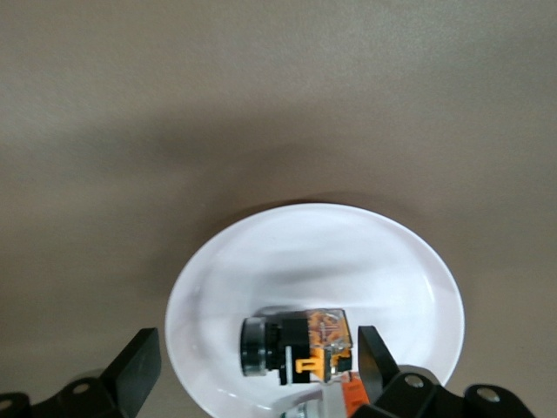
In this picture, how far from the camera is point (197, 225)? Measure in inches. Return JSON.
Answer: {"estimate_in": 8.2}
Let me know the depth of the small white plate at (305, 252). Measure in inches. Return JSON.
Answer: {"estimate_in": 8.2}
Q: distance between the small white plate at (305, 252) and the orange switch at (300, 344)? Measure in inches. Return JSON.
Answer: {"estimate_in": 2.1}
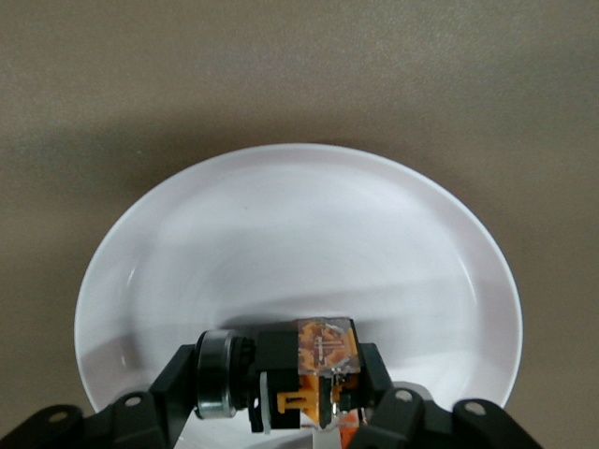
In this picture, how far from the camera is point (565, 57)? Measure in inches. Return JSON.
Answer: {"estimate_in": 5.2}
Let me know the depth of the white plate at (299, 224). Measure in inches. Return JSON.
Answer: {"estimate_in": 5.8}
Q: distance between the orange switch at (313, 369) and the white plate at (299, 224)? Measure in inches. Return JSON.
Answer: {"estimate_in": 2.2}
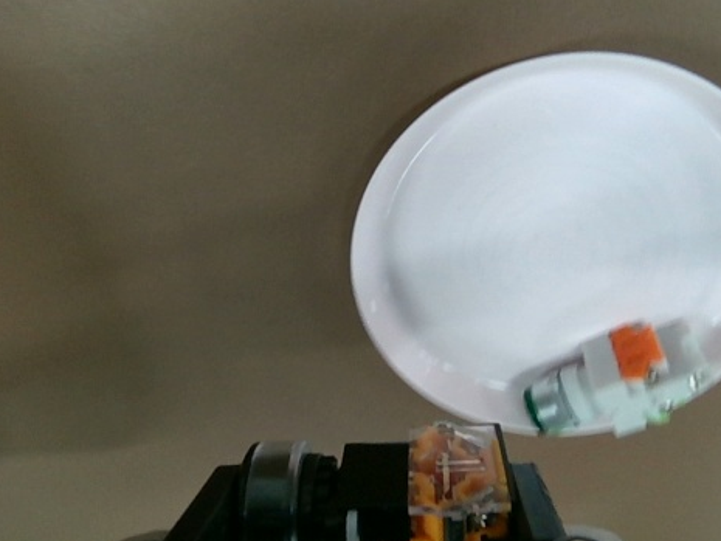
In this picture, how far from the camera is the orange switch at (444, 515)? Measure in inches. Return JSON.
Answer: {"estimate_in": 5.1}
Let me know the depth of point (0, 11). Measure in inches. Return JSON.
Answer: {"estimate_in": 10.1}
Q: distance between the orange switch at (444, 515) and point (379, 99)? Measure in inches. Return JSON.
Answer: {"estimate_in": 6.7}
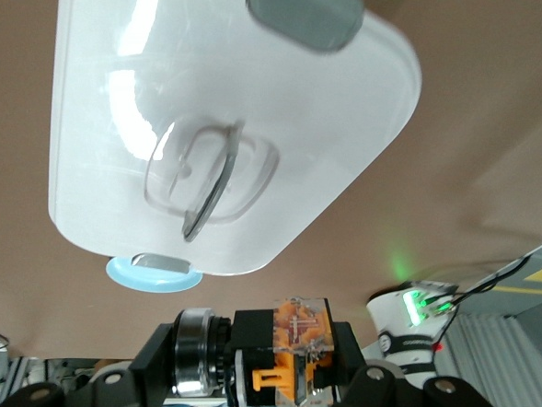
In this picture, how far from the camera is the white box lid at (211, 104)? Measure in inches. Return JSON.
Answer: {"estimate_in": 9.8}
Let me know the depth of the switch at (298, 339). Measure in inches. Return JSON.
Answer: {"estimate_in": 5.4}
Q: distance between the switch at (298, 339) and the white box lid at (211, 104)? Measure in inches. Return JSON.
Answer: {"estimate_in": 6.8}
